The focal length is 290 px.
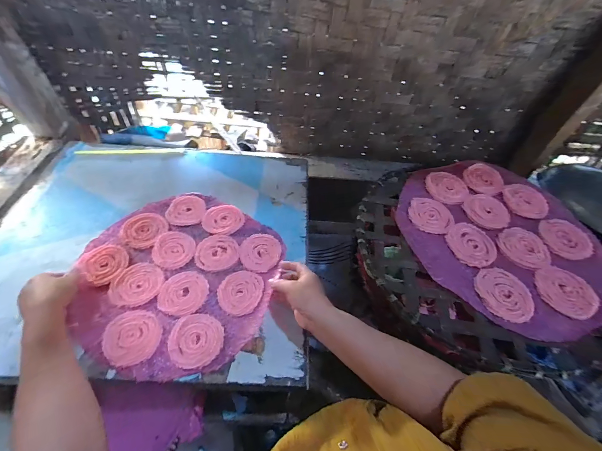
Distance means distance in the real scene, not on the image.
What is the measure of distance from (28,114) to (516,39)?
125.5cm

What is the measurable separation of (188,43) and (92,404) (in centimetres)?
78.2

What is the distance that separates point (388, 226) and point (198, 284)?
0.343m

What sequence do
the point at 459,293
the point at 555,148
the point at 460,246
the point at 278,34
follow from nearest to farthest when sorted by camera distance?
the point at 459,293
the point at 460,246
the point at 278,34
the point at 555,148

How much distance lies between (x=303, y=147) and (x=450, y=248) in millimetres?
627

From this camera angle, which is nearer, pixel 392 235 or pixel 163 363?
pixel 163 363

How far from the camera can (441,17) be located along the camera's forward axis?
648 mm

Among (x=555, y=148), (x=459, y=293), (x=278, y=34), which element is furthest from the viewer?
(x=555, y=148)

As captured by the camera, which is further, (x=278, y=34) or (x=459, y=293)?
(x=278, y=34)

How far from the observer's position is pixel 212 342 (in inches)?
17.20

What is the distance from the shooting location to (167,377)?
1.348ft

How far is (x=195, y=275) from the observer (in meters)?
0.511

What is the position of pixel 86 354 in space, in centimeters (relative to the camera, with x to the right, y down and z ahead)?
(-31.1, 18.7, 41.9)

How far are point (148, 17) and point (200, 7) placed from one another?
0.446 feet

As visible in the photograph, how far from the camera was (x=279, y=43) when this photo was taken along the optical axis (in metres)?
0.708

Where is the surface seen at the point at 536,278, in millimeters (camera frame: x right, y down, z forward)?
(346, 77, 426)

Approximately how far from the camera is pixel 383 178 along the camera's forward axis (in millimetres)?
556

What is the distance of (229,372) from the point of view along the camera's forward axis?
1.376 ft

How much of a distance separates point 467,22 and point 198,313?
2.720ft

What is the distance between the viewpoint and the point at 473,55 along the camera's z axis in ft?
2.296

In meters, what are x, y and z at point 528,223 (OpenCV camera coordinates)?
(0.381, -0.004, 0.484)

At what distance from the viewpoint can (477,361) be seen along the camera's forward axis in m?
0.367

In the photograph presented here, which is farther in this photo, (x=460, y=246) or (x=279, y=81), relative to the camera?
(x=279, y=81)
